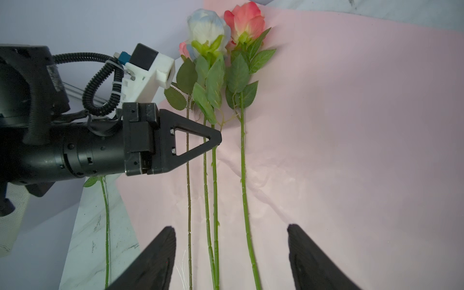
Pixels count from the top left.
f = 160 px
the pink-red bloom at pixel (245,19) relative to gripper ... Right: 3.0cm, up: 13.2cm and forward: 25.2cm
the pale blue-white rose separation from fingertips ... 24.2cm
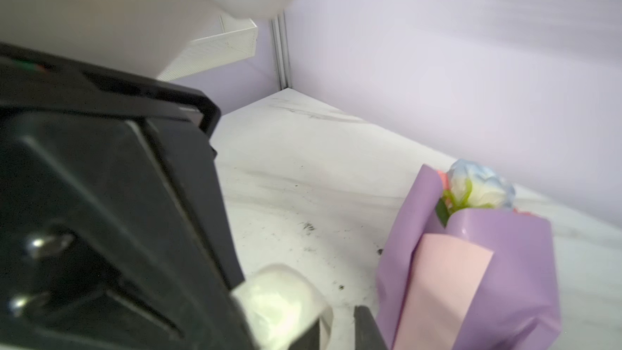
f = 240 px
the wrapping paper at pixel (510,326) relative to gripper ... Right: 13.9cm, down: 8.8cm and forward: 5.5cm
